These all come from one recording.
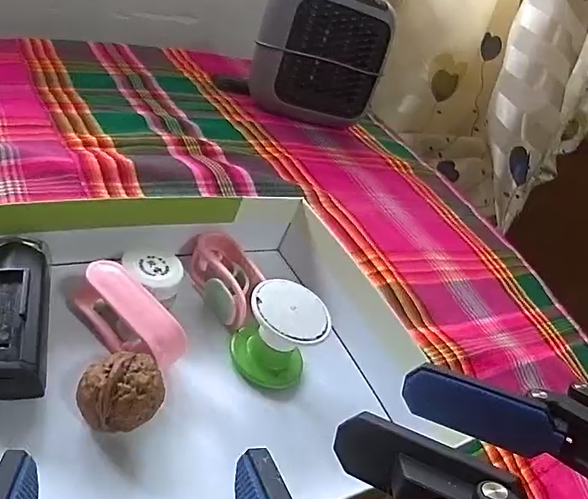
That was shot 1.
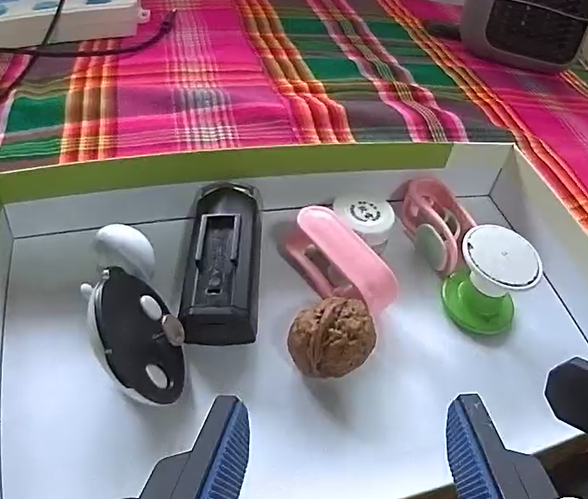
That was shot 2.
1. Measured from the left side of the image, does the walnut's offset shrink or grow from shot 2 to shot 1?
shrink
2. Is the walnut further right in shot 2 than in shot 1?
yes
